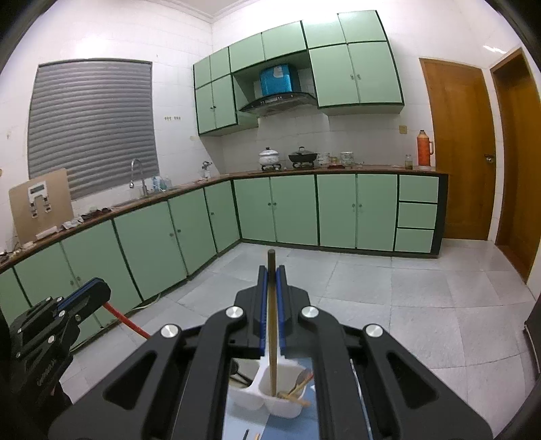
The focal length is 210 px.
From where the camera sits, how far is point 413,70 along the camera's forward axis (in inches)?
53.11

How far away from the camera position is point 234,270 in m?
1.85

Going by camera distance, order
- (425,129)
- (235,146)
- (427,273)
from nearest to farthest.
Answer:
(427,273) → (425,129) → (235,146)

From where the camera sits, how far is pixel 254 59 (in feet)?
5.63

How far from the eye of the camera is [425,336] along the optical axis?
0.79m

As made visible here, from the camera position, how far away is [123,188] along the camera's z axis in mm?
1616

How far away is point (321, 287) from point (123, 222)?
4.986ft

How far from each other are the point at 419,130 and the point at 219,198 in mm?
2252

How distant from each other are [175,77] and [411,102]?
8.971 feet

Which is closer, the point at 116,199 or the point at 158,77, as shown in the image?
the point at 116,199

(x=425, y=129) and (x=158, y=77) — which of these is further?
(x=158, y=77)

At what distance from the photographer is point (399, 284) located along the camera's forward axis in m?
1.29

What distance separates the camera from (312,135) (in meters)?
2.18

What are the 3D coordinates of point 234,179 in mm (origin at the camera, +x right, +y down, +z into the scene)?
(-405, -460, 2229)

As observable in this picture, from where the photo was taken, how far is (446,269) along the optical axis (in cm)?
126.2

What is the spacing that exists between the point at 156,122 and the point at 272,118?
1.38 meters

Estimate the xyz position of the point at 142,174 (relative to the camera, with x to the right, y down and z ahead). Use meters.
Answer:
(-1.232, -0.453, 1.678)
